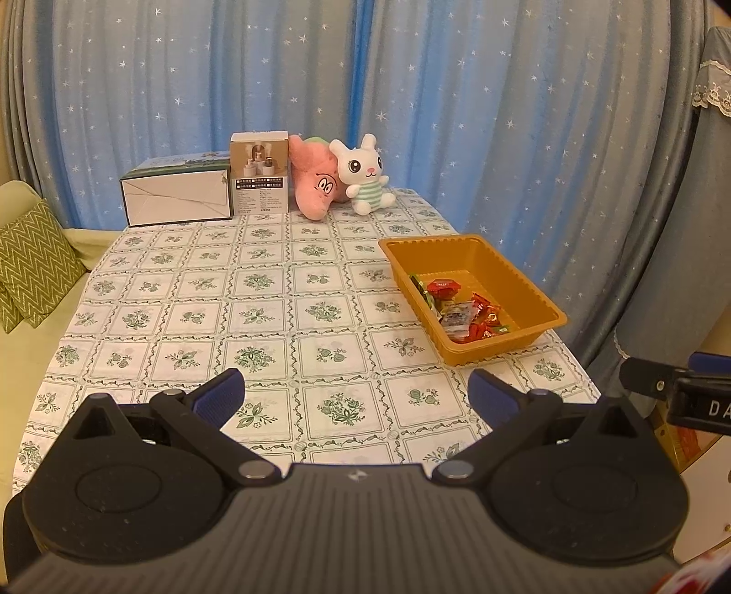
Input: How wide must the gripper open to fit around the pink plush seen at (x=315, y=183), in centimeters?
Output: 11.2 centimeters
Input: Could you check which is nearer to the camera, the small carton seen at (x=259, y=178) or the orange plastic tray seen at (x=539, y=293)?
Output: the orange plastic tray
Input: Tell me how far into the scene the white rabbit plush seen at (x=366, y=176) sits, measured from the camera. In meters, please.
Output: 0.770 meters
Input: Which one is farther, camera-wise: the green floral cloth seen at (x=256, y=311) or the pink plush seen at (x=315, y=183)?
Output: the pink plush
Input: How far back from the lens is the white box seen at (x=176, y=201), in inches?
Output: 27.6 inches
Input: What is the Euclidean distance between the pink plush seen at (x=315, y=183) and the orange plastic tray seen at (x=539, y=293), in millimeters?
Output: 547 millimeters
